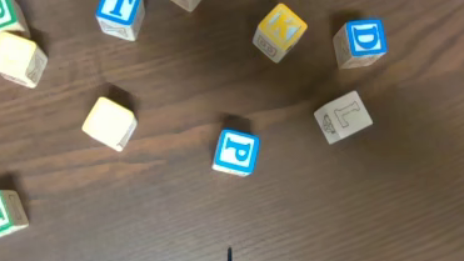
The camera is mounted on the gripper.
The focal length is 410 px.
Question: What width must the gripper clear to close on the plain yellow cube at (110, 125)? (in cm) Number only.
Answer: 3.4

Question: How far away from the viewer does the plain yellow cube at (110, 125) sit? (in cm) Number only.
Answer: 31.3

